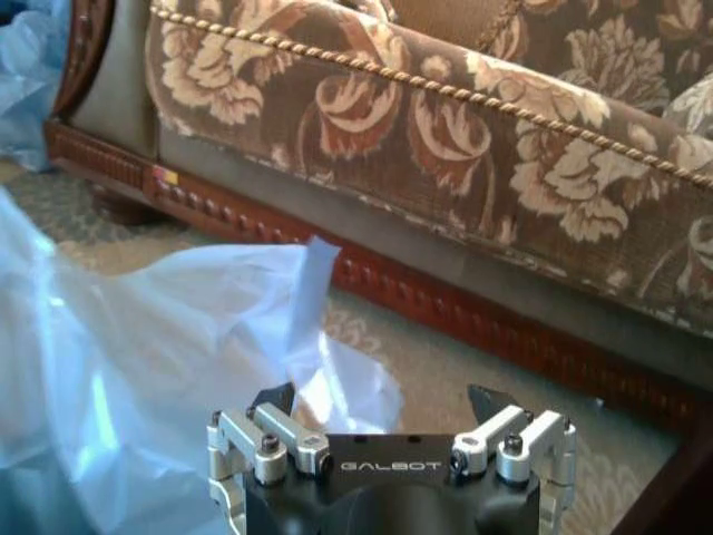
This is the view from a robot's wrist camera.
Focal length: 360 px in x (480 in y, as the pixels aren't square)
what is distance of the point at (677, 80) to the camera
Answer in a sentence. Answer: Along the camera's viewing axis, the point at (677, 80) is 99.6cm out.
Depth of the point at (625, 443) from the viewer? Answer in a sentence. Answer: From where the picture was taken, the point at (625, 443) is about 78.4cm away.
What's the 3D distance the point at (107, 104) to the point at (625, 443)? Answer in a sentence. Answer: The point at (107, 104) and the point at (625, 443) are 123.1cm apart.
Looking at this photo, what's the depth of the point at (230, 226)? Answer in a sentence. Answer: From the look of it, the point at (230, 226) is 78.3cm from the camera.
Find the real distance, not the image one, between the point at (499, 52) and the point at (677, 80). Answer in a sentence. Answer: From the point at (499, 52) to the point at (677, 80) it is 48.3cm.
Roughly how far is the point at (323, 38) from the point at (230, 226) in the actual scene? Answer in a sentence. Answer: The vector from the point at (323, 38) to the point at (230, 226) has a length of 36.4cm.
is the point at (499, 52) more distant from the lens than the point at (323, 38)
True or false? Answer: True
What's the range from the camera to the point at (623, 276)? Answer in a sentence. Answer: The range from the camera to the point at (623, 276) is 57.4cm.
